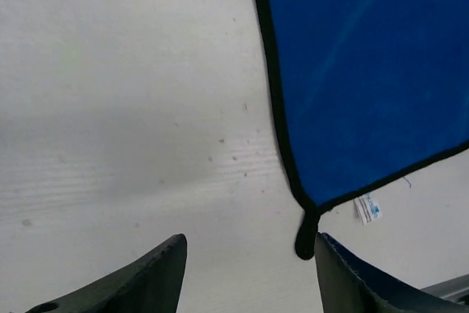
[request] Suppose someone nudged the white label seen at column 367, row 206 farther from the gripper. In the camera's view, would it shift right or left?
[reply] Right
[request] Scanning the photo from its right edge to its left, does the centre come before or after the blue towel seen at column 392, row 78?
[reply] After
[request] Which side should I shove the white label seen at column 367, row 206 from, left or right, so it slides out of the frame across the closer side edge?
[reply] Left
